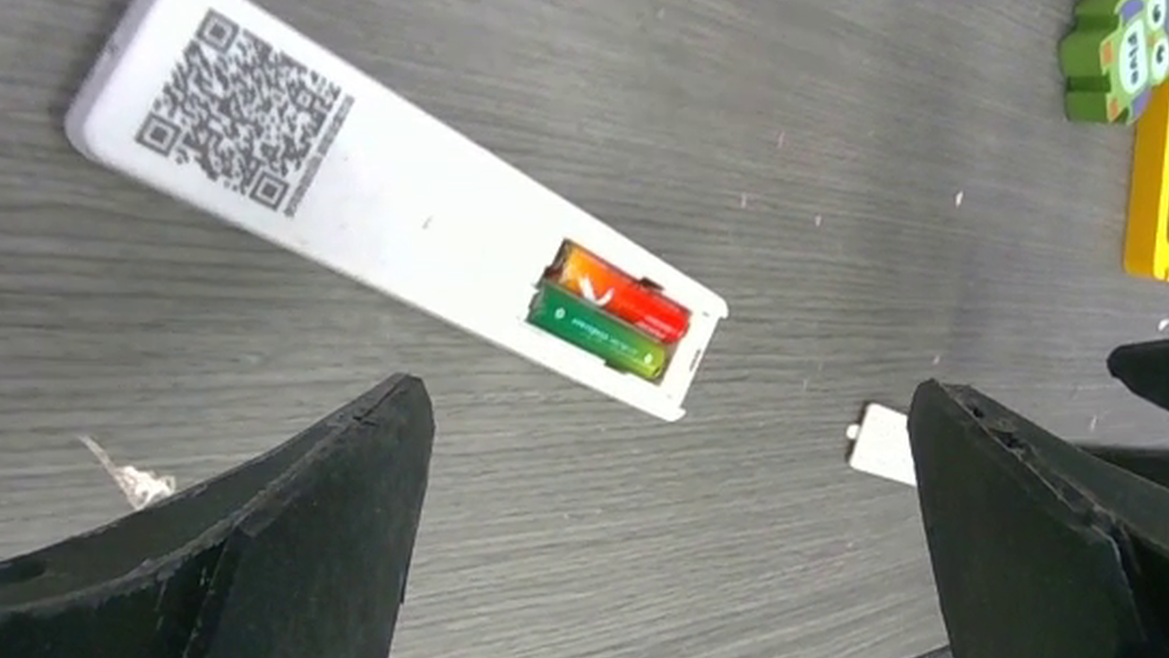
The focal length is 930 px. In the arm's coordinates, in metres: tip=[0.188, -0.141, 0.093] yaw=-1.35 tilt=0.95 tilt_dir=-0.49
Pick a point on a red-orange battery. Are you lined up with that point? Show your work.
Red-orange battery: at (587, 276)
Spot straight below the gripper: (477, 322)
Offset right in the image ≈ 0.029 m
Offset up in the image ≈ 0.006 m
Image right, in the arm's axes = (cos(yaw), sin(yaw)) = (cos(-1.35), sin(-1.35)) = (0.219, -0.976)
Image up, in the arm's axes = (-sin(yaw), cos(yaw)) = (0.976, 0.219)
Move = offset right × image right + offset up × image up = 0.029 × (0.219, -0.976) + 0.006 × (0.976, 0.219) = (0.012, -0.027) m
Goal = tip + move = (0.188, -0.141) + (0.012, -0.027) = (0.200, -0.168) m
Length of the move = √(0.012² + (-0.027)²) = 0.030 m
Lined up (within 0.02 m)? 0.030 ≥ 0.02, so no
